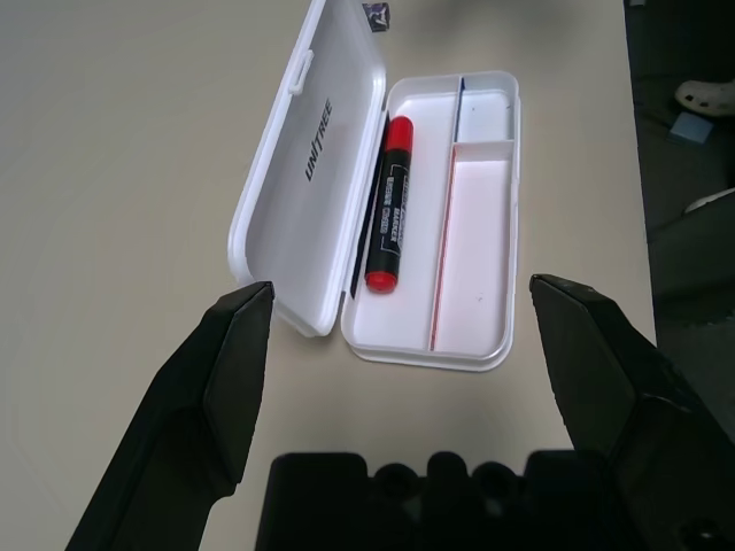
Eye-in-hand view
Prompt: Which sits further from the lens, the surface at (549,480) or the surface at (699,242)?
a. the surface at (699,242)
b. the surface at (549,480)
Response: a. the surface at (699,242)

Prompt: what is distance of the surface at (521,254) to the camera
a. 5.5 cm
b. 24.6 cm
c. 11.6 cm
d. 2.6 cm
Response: b. 24.6 cm

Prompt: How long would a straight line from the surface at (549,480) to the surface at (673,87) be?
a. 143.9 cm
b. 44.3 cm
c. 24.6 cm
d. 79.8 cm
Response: a. 143.9 cm

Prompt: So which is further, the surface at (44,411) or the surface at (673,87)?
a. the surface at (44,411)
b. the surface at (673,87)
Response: b. the surface at (673,87)

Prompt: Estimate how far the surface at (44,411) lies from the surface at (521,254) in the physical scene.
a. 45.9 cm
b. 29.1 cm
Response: b. 29.1 cm

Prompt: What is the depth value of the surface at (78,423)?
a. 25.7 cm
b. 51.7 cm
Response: a. 25.7 cm

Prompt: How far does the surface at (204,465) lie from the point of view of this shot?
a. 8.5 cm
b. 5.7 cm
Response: a. 8.5 cm

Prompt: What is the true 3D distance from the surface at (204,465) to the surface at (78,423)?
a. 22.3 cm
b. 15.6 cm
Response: a. 22.3 cm

